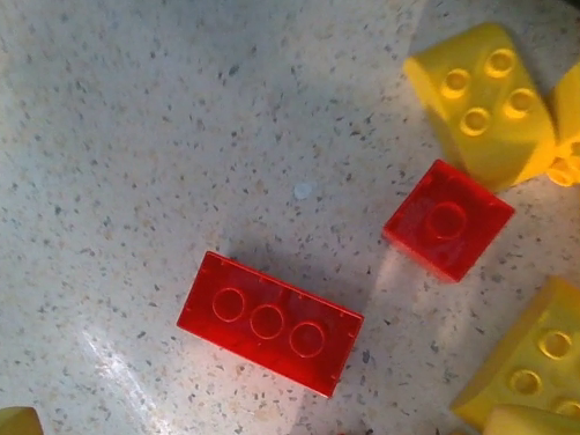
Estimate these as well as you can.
To shift a zoomed-in viewing window from the yellow brick seen at (488, 112) over to the red lego seen at (267, 321), would the window move left or right?
Answer:
Left.
Splitting the picture with one vertical line so the red lego seen at (267, 321) and the yellow brick seen at (488, 112) land on different sides, which side gets the red lego seen at (267, 321): right or left?
Answer:
Left.
